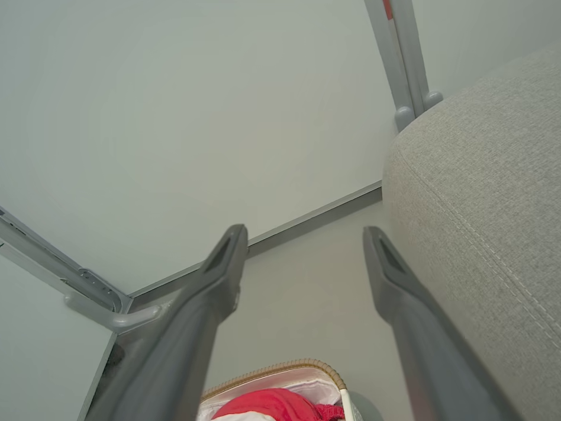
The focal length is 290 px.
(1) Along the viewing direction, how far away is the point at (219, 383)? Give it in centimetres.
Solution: 67.5 cm
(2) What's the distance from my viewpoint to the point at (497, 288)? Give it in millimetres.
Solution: 207 mm
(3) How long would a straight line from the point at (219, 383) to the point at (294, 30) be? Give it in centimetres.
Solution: 78.1 cm
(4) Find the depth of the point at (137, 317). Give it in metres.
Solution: 0.873 m
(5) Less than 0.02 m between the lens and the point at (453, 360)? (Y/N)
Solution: N
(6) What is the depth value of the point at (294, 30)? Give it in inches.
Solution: 22.9 in
